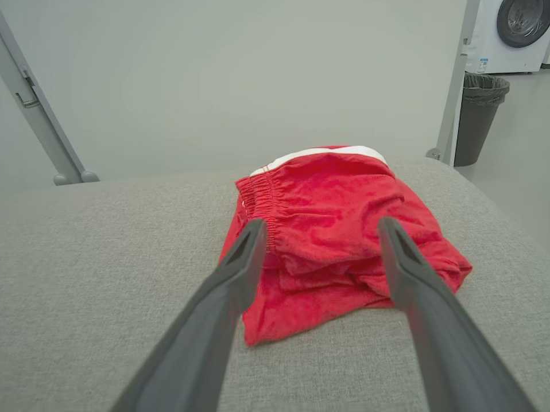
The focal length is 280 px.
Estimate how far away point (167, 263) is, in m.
0.260
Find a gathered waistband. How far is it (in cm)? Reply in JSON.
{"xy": [257, 196], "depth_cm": 22.1}
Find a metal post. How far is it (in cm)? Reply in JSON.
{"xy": [25, 97], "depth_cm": 59.0}
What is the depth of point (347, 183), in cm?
23.8
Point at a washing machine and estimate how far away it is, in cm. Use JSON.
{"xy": [518, 31], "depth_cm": 194.1}
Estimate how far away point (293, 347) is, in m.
0.198
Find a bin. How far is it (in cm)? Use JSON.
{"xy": [478, 121], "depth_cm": 96.7}
